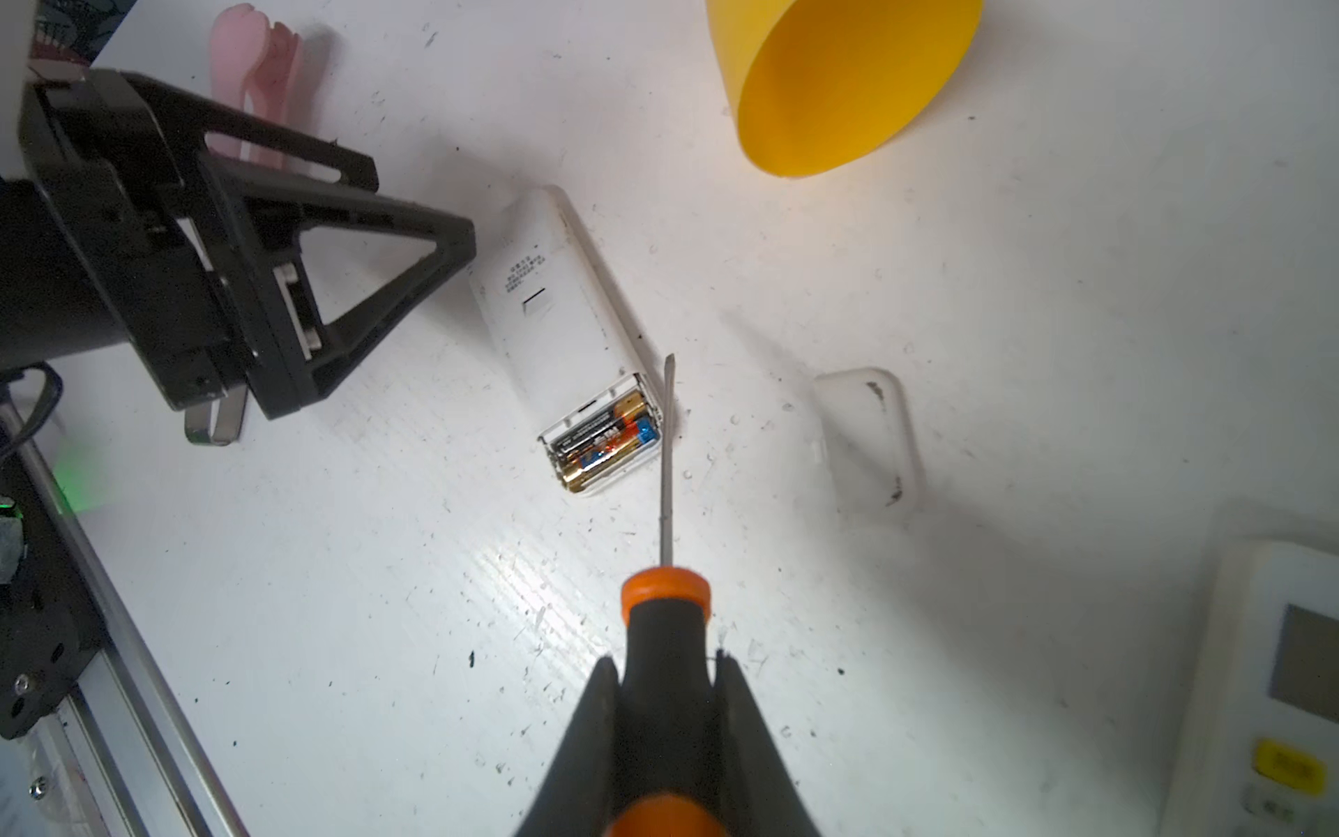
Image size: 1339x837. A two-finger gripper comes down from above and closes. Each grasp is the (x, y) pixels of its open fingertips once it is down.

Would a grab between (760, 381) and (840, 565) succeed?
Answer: No

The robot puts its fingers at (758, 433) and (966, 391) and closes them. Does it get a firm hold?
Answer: Yes

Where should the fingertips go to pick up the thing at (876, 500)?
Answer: [[806, 361], [886, 548]]

